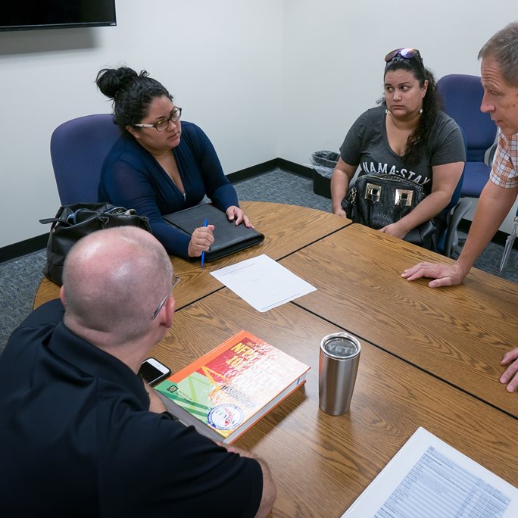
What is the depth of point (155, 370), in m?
1.102
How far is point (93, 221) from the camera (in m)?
1.376
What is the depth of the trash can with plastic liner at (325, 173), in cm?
388.9
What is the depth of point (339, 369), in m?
0.996
